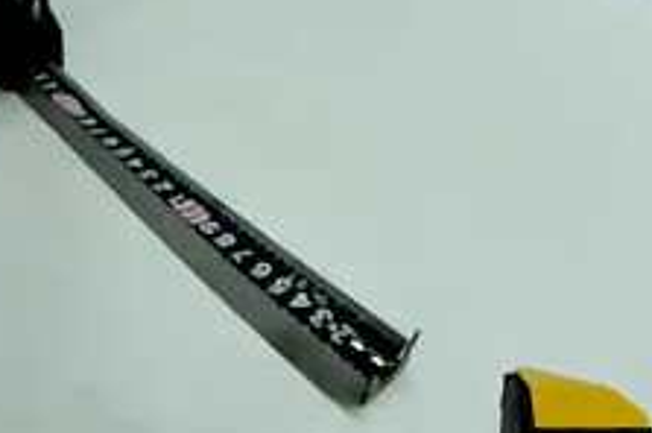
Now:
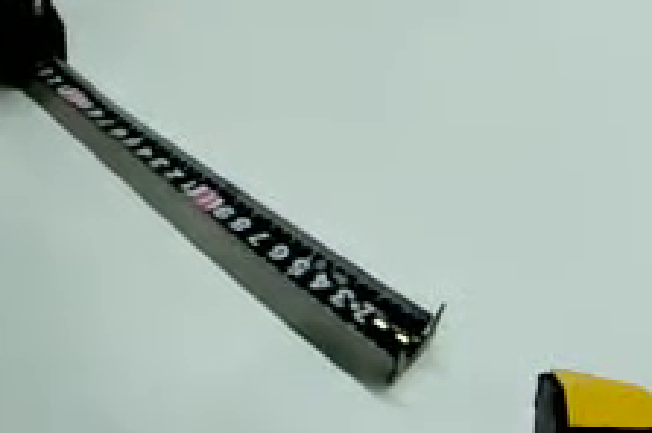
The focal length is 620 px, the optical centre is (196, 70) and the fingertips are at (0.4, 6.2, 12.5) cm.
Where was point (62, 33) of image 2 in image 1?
[60, 39]
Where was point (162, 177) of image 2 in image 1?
[151, 188]
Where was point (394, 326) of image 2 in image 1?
[370, 349]
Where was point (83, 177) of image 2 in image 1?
[74, 184]
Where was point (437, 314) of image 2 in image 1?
[412, 339]
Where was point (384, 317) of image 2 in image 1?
[361, 339]
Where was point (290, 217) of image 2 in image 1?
[274, 236]
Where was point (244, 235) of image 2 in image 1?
[228, 251]
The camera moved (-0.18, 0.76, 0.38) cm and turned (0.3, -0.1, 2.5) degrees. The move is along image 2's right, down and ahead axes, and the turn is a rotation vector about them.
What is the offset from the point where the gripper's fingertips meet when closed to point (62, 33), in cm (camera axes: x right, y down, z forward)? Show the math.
In image 1: (60, 39)
Lens distortion: small
With the camera's turn undone = (60, 39) rotated by (-0.3, 0.1, -2.5) degrees = (60, 48)
Shift in y = 48 - 33 = 15 px
Pixels from centre = 48 - 70 = -22 px
Depth = (focal length * move down - pixels from centre * move ahead) / shift = (620 * 0.76 - (-22) * 0.38) / 15 = (471.2 - (-8.36)) / 15 = 479.56 / 15 = 32.0 cm
Right of the camera = (x - centre x) * depth / focal length = (62 - 196) * 32.0 / 620 = -6.9 cm
Down from the camera = (y - centre y) * depth / focal length = (33 - 70) * 32.0 / 620 = -1.9 cm
From the fingertips = (right, down, depth) - fingertips = (-6.9, -1.9, 32.0) - (0.4, 6.2, 12.5) = (-7.3, -8.1, 19.5) cm
Between the fingers? no
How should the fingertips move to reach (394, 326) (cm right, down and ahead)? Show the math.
In image 1: (370, 349)
Lens distortion: too large to triangulate
Depth by eye ~ 17.8 cm
Right of the camera ~ 6.3 cm
Down from the camera ~ 8.1 cm
From the fingertips = (right, down, depth) - fingertips = (6.3, 8.1, 17.8) - (0.4, 6.2, 12.5) = (5.9, 1.9, 5.3) cm
Between the fingers? no
